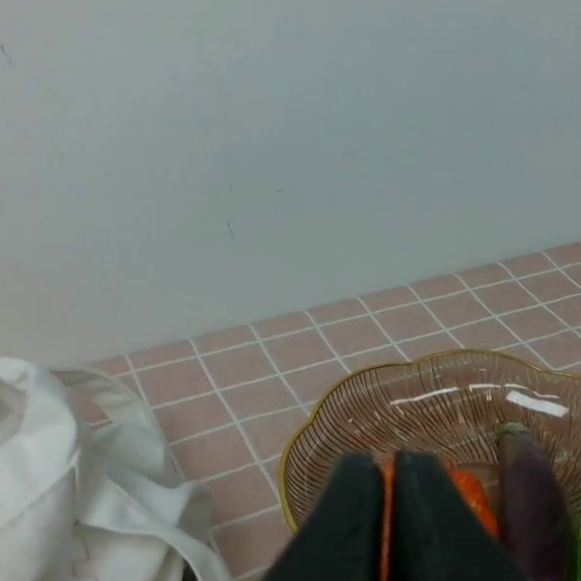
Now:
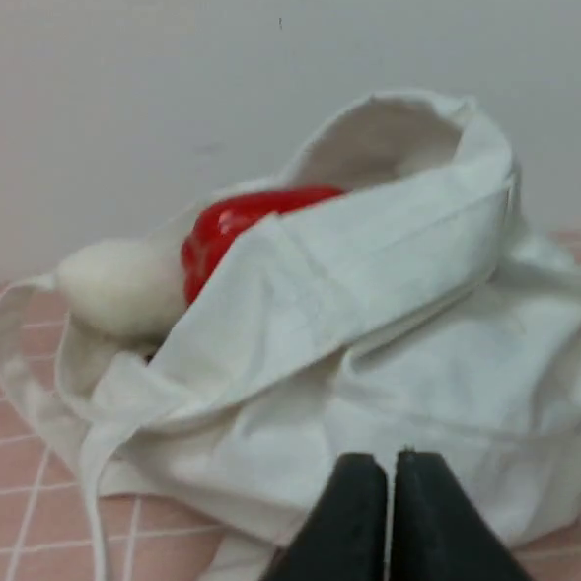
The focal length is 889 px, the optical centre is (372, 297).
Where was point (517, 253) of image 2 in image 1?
[90, 518]
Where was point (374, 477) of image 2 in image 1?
on the gripper
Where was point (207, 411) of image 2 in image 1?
out of view
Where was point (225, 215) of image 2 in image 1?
out of view
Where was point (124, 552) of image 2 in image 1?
out of view
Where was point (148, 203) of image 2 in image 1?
out of view
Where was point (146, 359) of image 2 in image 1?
out of view
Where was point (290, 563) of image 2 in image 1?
on the gripper
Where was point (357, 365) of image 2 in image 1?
out of view
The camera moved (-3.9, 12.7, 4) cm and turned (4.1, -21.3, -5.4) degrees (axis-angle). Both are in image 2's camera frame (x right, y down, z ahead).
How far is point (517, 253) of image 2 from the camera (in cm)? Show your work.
Match in image 1: (90, 518)
Lens distortion: small
Corrected for the turn = (90, 518) rotated by (-4.1, 21.3, 5.4) degrees = (405, 563)
Shift in y = 563 − 253 = 310 px
Pixels from centre = 563 − 297 = 266 px
Depth = (focal length × move down − pixels from centre × move ahead) ÷ shift = (889 × 12.7 − 266 × 4) ÷ 310 = (11290.3 − 1064) ÷ 310 = 10226.3 ÷ 310 = 33.0 cm
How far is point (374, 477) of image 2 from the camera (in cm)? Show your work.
Match in image 1: it moves with the camera, so can't triangulate
Depth by eye ≈ 10.5 cm
